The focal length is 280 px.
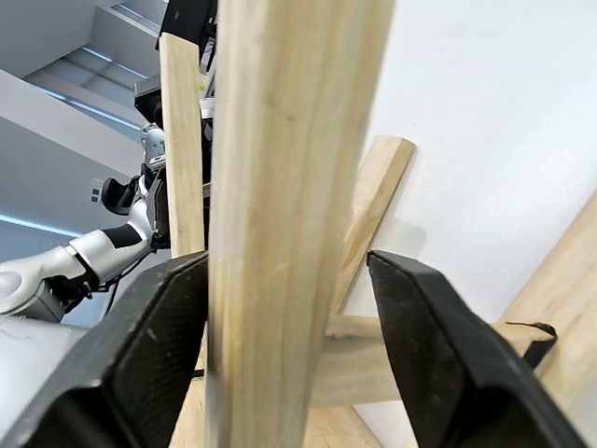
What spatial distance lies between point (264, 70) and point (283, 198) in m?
0.029

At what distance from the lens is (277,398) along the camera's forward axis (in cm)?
8.0

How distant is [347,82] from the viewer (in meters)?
0.067

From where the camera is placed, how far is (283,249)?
2.61 inches

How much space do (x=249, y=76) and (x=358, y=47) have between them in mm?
27

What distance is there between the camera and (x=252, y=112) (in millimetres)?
65

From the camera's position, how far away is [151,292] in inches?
2.72

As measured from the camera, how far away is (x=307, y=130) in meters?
0.066

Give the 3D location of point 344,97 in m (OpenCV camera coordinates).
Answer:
(0.012, -0.034, 0.068)

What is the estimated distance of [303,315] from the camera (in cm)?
7.2

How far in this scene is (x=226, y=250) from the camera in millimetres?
66

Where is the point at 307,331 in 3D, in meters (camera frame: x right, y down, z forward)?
(0.003, 0.023, 0.074)

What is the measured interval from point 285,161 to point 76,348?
68mm

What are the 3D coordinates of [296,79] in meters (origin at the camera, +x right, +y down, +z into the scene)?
(0.000, -0.037, 0.065)

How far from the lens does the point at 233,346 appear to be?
0.070 meters

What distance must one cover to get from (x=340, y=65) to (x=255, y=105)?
2.2 cm

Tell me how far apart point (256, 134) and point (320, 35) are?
0.026 meters
